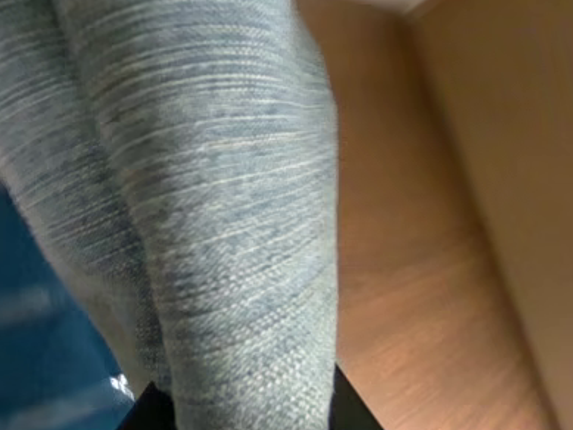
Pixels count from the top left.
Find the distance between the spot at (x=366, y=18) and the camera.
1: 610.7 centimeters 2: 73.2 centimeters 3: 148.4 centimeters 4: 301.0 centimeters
2
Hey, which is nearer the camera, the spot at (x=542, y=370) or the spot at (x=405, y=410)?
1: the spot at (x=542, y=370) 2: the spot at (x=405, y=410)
2
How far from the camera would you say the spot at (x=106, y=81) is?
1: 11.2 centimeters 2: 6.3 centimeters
2
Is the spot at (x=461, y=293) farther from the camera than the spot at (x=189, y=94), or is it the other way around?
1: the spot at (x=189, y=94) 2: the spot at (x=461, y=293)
2
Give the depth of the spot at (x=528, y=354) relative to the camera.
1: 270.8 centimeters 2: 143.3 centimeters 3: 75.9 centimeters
3
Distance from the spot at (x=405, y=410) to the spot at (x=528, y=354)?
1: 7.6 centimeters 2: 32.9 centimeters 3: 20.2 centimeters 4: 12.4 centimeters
2
